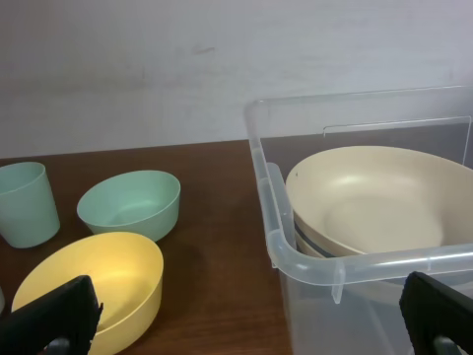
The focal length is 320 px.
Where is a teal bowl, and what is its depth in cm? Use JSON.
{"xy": [130, 203], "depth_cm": 42.6}
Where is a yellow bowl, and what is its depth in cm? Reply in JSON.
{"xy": [117, 256], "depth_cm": 31.7}
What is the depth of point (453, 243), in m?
0.32
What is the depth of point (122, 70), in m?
0.55
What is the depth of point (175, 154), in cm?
58.2
